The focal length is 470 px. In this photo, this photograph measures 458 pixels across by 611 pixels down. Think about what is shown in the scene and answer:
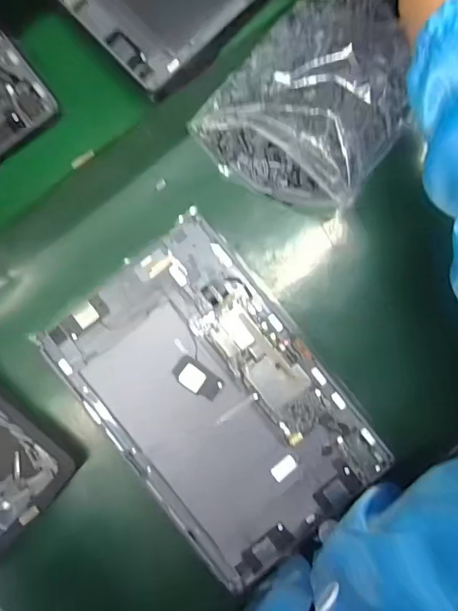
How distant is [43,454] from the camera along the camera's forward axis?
376mm

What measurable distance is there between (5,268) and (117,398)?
0.476ft

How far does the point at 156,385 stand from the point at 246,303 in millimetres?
97

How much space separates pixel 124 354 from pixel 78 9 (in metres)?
0.29

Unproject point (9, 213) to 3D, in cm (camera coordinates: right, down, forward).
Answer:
(-18.9, -7.9, 40.1)

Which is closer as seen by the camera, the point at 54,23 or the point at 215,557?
the point at 215,557

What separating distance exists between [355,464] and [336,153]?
25.3 cm

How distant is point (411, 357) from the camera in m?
0.44

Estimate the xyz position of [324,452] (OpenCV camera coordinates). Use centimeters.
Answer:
(7.6, 11.8, 37.2)

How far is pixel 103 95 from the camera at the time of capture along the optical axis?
402mm

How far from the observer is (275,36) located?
396 mm

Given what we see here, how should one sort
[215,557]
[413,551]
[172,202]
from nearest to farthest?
[413,551]
[215,557]
[172,202]

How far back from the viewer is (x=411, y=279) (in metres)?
0.43

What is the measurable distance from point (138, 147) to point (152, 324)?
157 mm

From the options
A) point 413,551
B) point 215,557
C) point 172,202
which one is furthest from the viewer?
point 172,202

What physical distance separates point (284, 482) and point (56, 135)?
0.35 m

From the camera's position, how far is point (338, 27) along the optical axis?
0.39m

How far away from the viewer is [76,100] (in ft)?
1.32

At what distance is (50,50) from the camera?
40.6 cm

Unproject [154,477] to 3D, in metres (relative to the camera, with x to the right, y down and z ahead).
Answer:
(-0.059, 0.136, 0.367)

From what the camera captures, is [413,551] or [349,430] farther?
[349,430]

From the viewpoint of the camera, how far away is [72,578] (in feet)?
1.36
